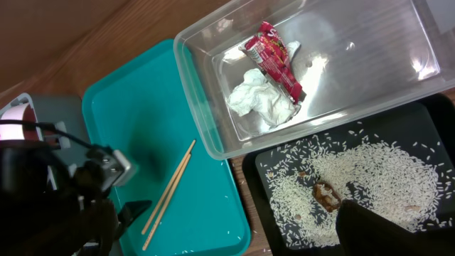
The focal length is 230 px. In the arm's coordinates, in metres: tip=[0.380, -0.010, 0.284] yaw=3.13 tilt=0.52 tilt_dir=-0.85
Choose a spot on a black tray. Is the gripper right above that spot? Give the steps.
Black tray: at (419, 121)
Going straight down, the gripper lands at: (292, 141)
Error right in the image ≈ 0.163 m
Error up in the image ≈ 0.032 m
Image right, in the arm's axes = (cos(yaw), sin(yaw)) = (cos(3.13), sin(3.13)) = (-1.000, 0.012)
Image up, in the arm's axes = (-sin(yaw), cos(yaw)) = (-0.012, -1.000)
Move = error right × image right + error up × image up = 0.163 × (-1.000, 0.012) + 0.032 × (-0.012, -1.000) = (-0.163, -0.030) m
Goal = tip + move = (0.380, -0.010) + (-0.163, -0.030) = (0.217, -0.040) m
Distance to move = √((-0.163)² + (-0.030)²) = 0.166 m
Lined up (within 0.02 m)? 0.166 ≥ 0.02, so no
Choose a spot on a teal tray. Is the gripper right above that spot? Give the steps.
Teal tray: at (138, 117)
Going straight down, the gripper lands at: (292, 141)
Error right in the image ≈ -0.310 m
Error up in the image ≈ 0.034 m
Image right, in the arm's axes = (cos(yaw), sin(yaw)) = (cos(3.13), sin(3.13)) = (-1.000, 0.012)
Image up, in the arm's axes = (-sin(yaw), cos(yaw)) = (-0.012, -1.000)
Move = error right × image right + error up × image up = -0.310 × (-1.000, 0.012) + 0.034 × (-0.012, -1.000) = (0.310, -0.038) m
Goal = tip + move = (0.380, -0.010) + (0.310, -0.038) = (0.690, -0.048) m
Distance to move = √(0.310² + (-0.038)²) = 0.312 m
Lined up (within 0.02 m)? 0.312 ≥ 0.02, so no
